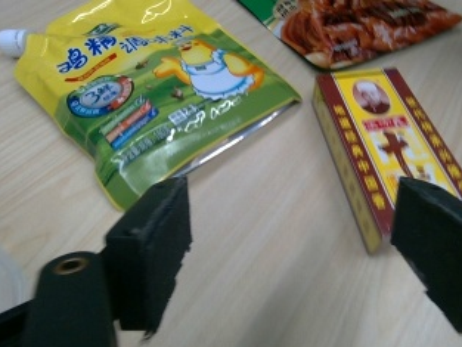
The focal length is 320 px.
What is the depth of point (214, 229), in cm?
17.5
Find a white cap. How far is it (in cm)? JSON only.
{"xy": [11, 37], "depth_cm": 24.1}
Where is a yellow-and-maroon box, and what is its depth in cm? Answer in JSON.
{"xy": [387, 143], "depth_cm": 18.0}
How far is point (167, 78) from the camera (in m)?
0.209
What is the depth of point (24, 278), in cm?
15.8
